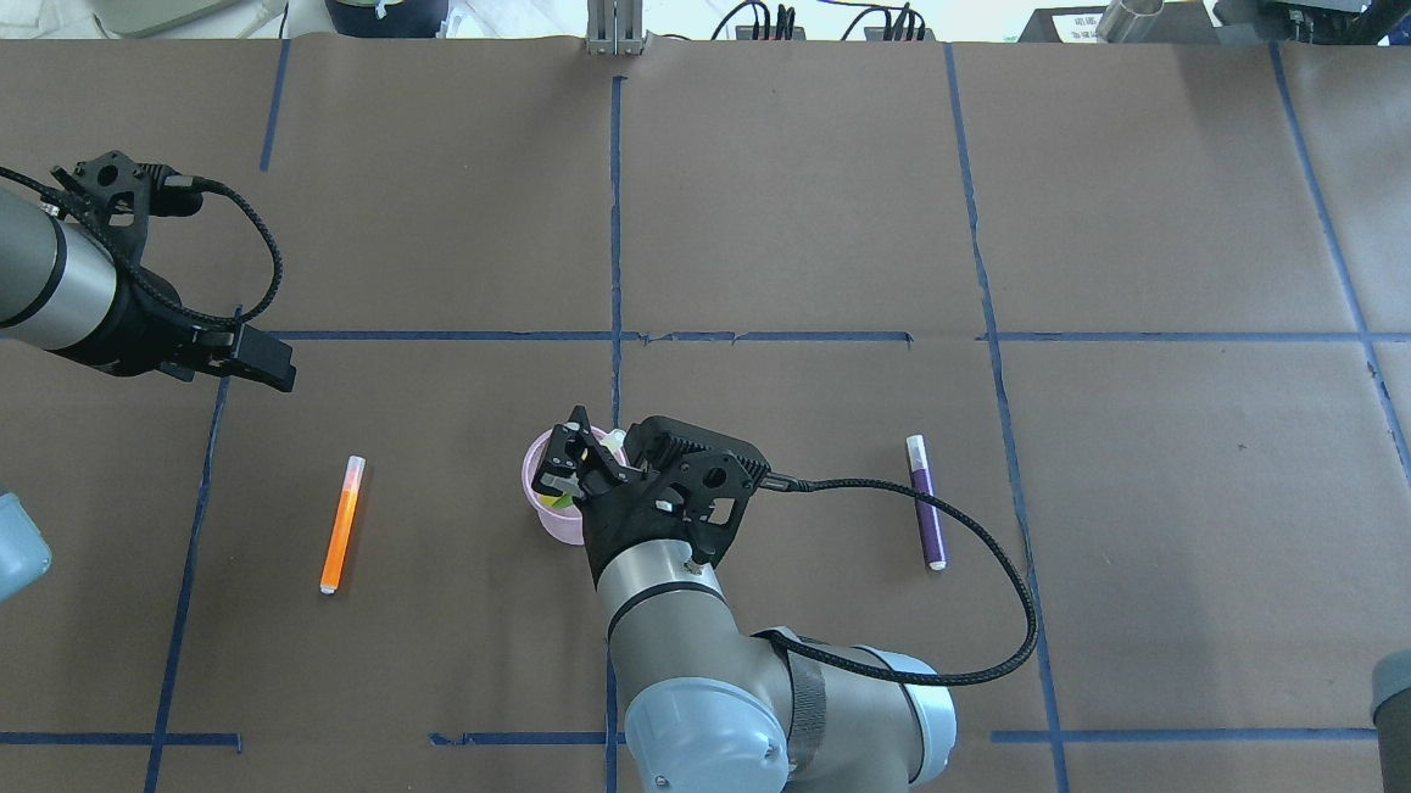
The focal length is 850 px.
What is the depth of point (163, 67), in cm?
102.2
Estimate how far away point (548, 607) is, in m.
0.796
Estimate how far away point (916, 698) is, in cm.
48.2
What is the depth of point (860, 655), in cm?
49.3
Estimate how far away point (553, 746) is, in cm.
75.6
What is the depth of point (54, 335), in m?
0.501
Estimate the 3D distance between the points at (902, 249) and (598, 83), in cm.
40.8
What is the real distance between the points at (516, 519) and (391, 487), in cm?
12.6
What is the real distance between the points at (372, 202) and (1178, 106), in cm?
95.5
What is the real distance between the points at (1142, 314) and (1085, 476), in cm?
20.4
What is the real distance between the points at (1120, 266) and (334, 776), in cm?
94.8
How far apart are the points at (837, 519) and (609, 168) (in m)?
0.472
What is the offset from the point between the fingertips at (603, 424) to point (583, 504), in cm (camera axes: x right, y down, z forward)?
-1.0, 5.7, -10.9
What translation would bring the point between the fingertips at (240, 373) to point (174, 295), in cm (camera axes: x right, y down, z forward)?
1.4, -4.2, -12.6
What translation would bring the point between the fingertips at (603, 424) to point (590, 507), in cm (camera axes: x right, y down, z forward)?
-0.5, 5.7, -12.0
